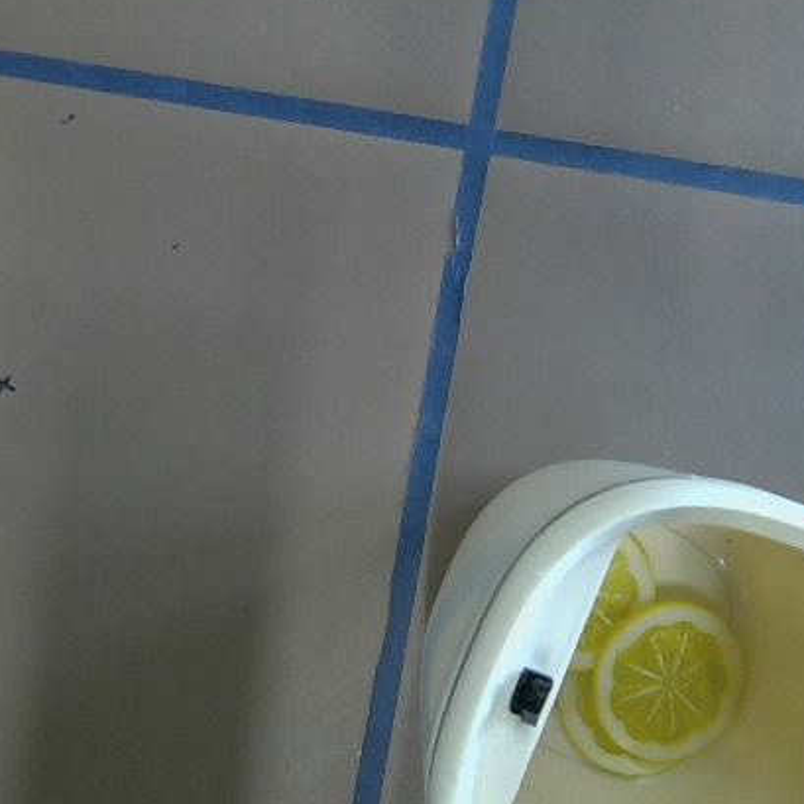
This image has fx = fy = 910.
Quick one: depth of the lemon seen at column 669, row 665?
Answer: 34.5 cm.
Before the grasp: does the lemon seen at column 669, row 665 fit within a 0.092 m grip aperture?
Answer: Yes.
